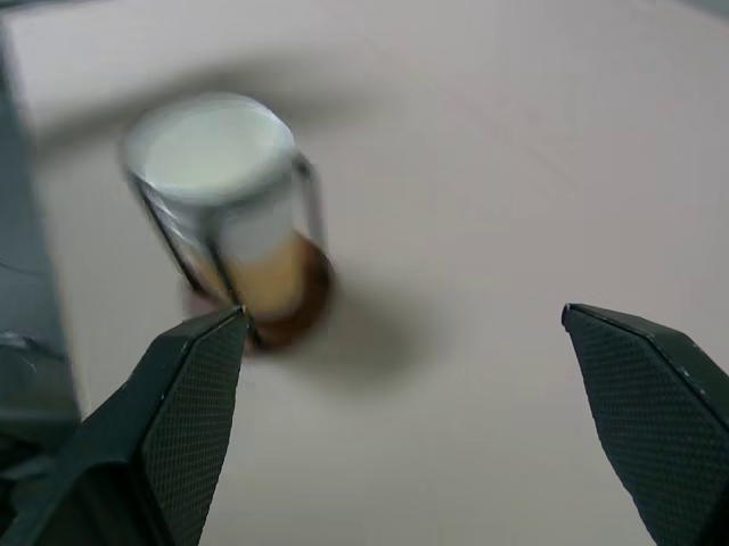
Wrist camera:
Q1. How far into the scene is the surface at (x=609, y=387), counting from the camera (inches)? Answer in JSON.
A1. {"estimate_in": 3.4}

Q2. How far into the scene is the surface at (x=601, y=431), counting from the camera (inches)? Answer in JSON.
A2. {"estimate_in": 3.5}

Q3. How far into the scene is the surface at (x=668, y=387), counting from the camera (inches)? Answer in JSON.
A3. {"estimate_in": 2.7}

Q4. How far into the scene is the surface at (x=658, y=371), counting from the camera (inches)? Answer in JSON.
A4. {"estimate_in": 2.8}

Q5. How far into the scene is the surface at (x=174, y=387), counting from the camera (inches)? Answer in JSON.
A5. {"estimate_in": 2.6}

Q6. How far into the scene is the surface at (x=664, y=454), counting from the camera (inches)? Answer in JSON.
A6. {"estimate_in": 2.7}

